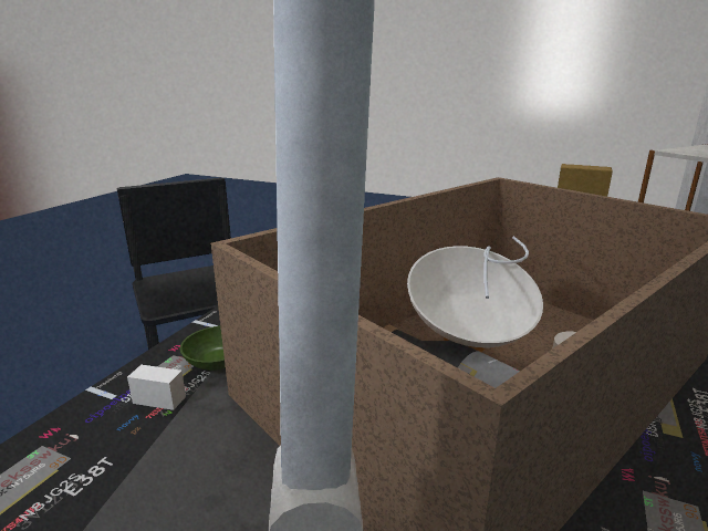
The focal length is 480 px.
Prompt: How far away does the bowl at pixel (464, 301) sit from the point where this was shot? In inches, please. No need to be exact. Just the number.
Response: 28

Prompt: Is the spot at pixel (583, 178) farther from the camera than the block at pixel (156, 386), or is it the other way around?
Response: spot at pixel (583, 178)

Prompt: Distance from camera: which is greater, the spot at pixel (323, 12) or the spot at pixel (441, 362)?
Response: spot at pixel (441, 362)

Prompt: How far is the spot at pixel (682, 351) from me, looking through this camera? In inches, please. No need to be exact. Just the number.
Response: 24

